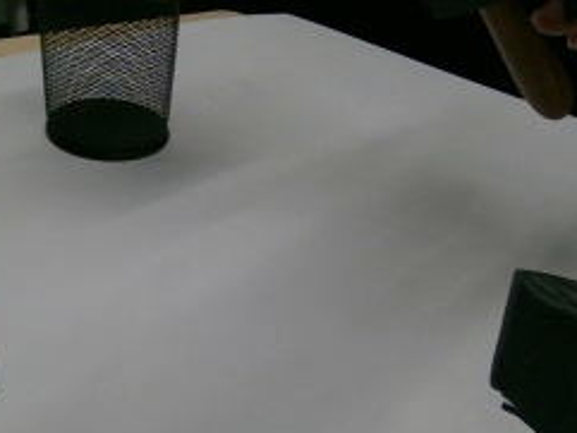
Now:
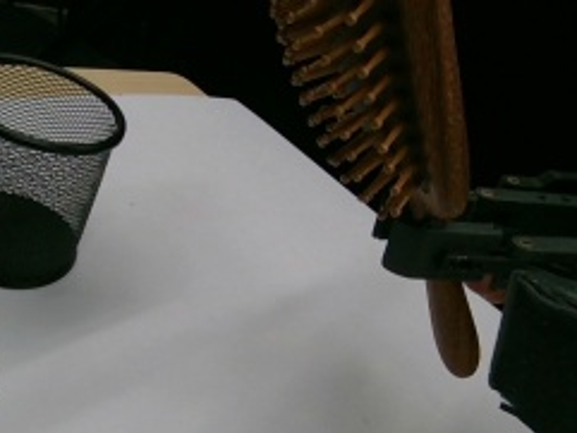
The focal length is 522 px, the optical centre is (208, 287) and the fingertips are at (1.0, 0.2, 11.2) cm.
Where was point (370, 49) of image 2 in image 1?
out of view
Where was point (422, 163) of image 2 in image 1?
out of view
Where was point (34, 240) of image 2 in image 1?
[128, 124]
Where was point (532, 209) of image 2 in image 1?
out of view
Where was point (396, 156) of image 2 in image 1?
out of view
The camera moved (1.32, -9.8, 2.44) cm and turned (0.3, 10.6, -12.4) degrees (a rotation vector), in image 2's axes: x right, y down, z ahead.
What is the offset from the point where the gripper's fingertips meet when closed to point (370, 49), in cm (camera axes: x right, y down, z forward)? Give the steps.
Same point in image 1: out of view, so can't triangulate
Estimated depth ~ 14.2 cm
Right of the camera = (x - centre x) * depth / focal length = (370 - 208) * 14.2 / 522 = 4.4 cm
Down from the camera = (y - centre y) * depth / focal length = (49 - 287) * 14.2 / 522 = -6.5 cm
Offset = (right, down, depth) - fingertips = (4.4, -6.5, 14.2) - (1.0, 0.2, 11.2) = (3.4, -6.7, 3.0) cm
If I closed now, would that point be between the fingertips? no
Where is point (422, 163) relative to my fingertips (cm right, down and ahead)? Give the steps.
Same point in image 1: out of view, so can't triangulate
Estimated depth ~ 15.9 cm
Right of the camera = (x - centre x) * depth / focal length = (422 - 208) * 15.9 / 522 = 6.5 cm
Down from the camera = (y - centre y) * depth / focal length = (163 - 287) * 15.9 / 522 = -3.8 cm
Offset = (right, down, depth) - fingertips = (6.5, -3.8, 15.9) - (1.0, 0.2, 11.2) = (5.5, -4.0, 4.7) cm
If I closed now, would that point be between the fingertips? no
